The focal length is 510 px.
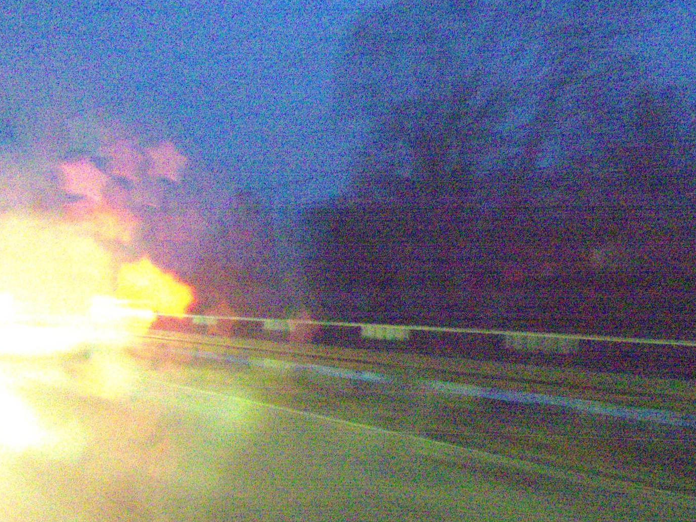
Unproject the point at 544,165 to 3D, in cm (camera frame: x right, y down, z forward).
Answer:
(1307, -614, 3470)

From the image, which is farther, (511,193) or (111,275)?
(511,193)

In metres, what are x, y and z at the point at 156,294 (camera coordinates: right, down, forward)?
(-2.40, 0.40, 6.21)

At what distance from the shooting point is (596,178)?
26393 millimetres

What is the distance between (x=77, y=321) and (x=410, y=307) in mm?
35681

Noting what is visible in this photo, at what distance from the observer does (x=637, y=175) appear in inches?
1277

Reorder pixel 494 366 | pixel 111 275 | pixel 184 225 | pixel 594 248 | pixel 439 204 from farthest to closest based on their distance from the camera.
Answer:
pixel 439 204 → pixel 594 248 → pixel 494 366 → pixel 184 225 → pixel 111 275

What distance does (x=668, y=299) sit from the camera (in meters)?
21.8

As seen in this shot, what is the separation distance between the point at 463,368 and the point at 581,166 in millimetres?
11863

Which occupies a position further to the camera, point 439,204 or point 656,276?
point 439,204

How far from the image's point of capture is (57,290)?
5.18 metres

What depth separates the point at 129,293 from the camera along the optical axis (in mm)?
5919

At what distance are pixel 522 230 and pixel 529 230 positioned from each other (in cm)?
37

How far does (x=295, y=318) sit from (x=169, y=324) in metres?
3.50

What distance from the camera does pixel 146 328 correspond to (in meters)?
6.09

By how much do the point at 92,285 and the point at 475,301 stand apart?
28.6 m

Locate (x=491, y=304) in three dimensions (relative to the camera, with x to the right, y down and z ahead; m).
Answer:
(7.91, 2.36, 28.61)

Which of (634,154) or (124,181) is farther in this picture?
(634,154)

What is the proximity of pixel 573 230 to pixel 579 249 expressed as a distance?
1458 millimetres

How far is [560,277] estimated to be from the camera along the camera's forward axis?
26108 mm

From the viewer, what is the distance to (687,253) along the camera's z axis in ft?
76.7

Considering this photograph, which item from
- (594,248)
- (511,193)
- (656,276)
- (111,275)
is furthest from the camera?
(511,193)

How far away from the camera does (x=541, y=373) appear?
22.5 m
